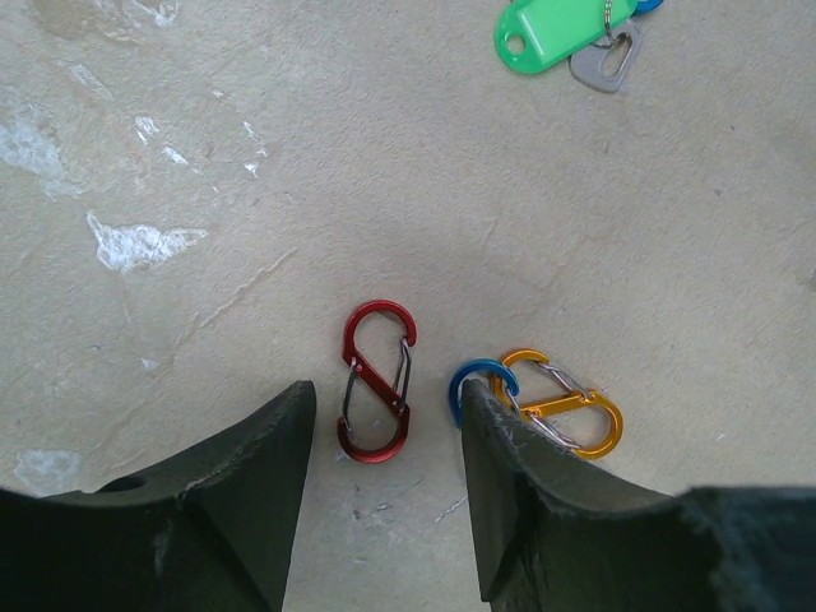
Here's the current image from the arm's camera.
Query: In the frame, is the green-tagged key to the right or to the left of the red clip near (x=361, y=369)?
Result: right
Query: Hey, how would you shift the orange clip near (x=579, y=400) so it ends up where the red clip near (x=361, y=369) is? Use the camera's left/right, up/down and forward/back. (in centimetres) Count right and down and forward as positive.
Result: [-7.2, -1.3, -1.4]
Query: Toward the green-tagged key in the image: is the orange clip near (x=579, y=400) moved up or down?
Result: up
